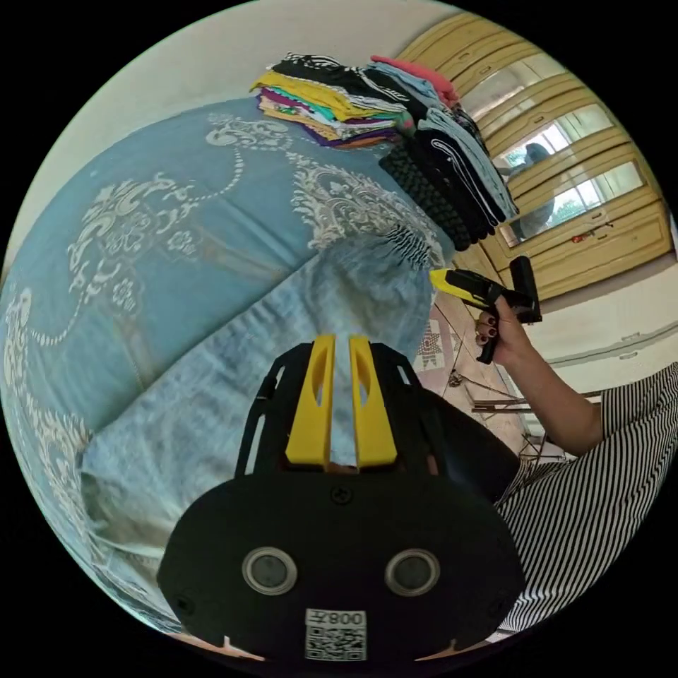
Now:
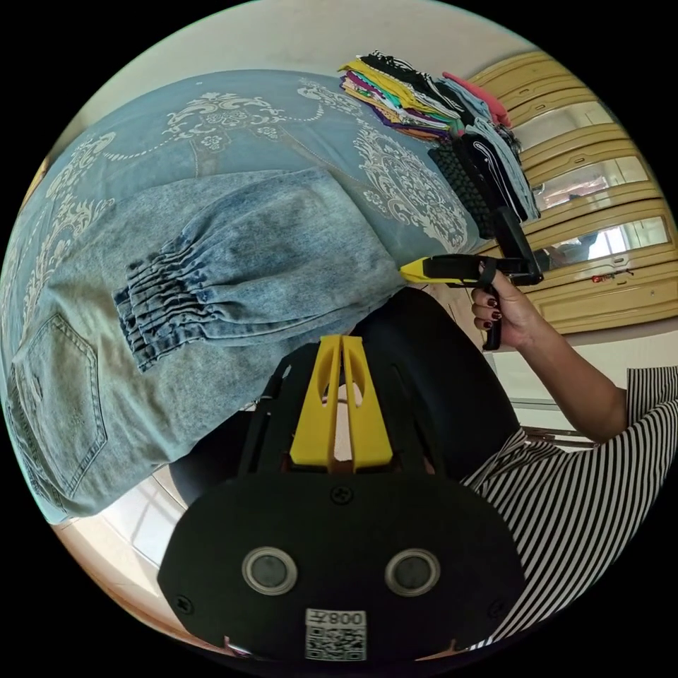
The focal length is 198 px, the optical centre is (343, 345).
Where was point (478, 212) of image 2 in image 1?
[450, 224]
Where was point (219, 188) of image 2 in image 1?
[169, 392]
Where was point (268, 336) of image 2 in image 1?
hidden
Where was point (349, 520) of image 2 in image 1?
on the gripper
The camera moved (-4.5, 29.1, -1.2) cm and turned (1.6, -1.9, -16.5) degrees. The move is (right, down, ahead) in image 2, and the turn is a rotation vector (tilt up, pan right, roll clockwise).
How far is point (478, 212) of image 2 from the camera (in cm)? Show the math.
In image 1: (450, 224)
Lens distortion: too large to triangulate
Depth ≈ 66.6 cm
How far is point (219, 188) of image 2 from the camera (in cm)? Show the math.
In image 1: (169, 392)
Lens distortion: too large to triangulate
Depth ≈ 25.1 cm
